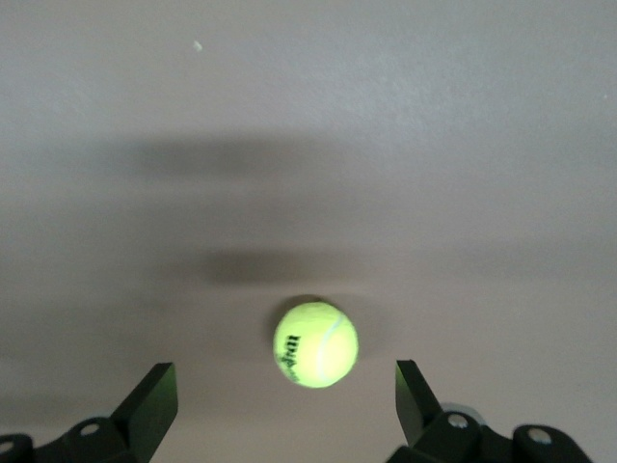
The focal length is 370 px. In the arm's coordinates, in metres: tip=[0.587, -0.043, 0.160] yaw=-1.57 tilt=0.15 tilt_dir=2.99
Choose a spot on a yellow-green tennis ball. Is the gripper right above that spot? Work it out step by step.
Yellow-green tennis ball: pixel (315, 337)
Where the gripper would land: (300, 252)
Error right in the image ≈ 0.013 m
Error up in the image ≈ -0.051 m
Image right, in the arm's axes = (cos(yaw), sin(yaw)) = (cos(-1.57), sin(-1.57)) = (0.001, -1.000)
Image up, in the arm's axes = (-sin(yaw), cos(yaw)) = (1.000, 0.001)
Move = error right × image right + error up × image up = 0.013 × (0.001, -1.000) + (-0.051) × (1.000, 0.001) = (-0.051, -0.013) m
Goal = tip + move = (0.587, -0.043) + (-0.051, -0.013) = (0.536, -0.056) m
Length of the move = √((-0.051)² + (-0.013)²) = 0.053 m
Lined up (within 0.02 m)? 0.053 ≥ 0.02, so no
